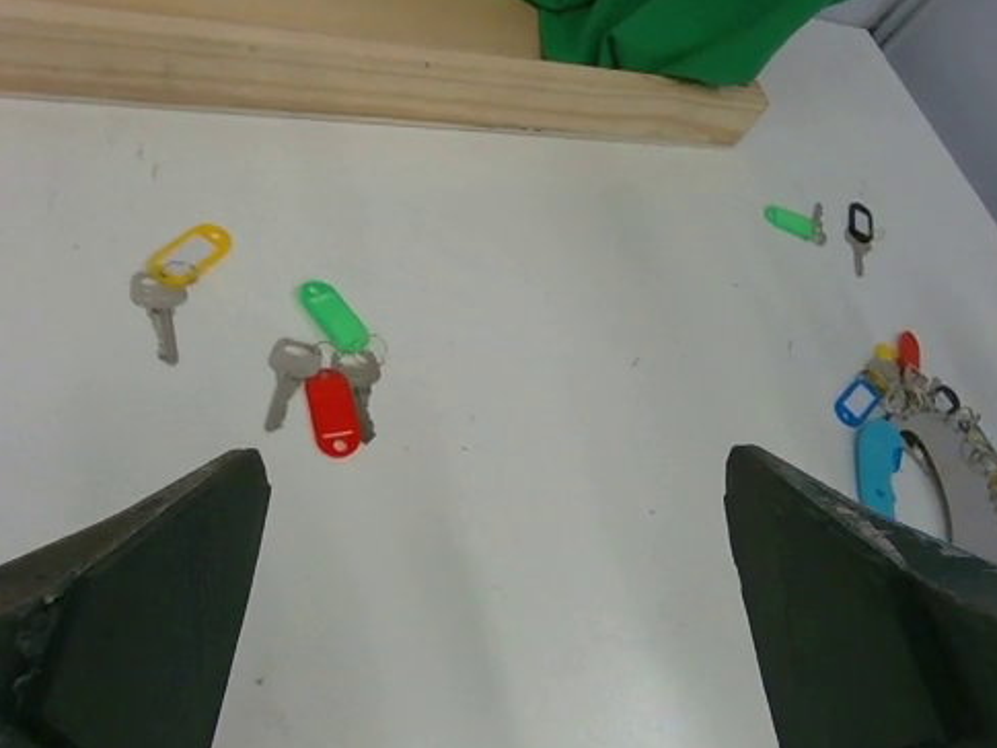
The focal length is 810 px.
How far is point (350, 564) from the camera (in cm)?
36.6
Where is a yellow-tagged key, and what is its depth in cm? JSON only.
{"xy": [183, 259], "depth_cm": 40.7}
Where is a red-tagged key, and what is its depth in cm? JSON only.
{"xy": [329, 409], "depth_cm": 39.7}
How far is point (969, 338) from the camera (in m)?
0.666
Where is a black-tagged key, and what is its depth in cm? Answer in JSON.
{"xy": [858, 227], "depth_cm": 67.9}
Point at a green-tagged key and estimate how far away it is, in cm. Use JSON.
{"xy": [325, 309], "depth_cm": 42.3}
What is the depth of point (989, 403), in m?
0.632
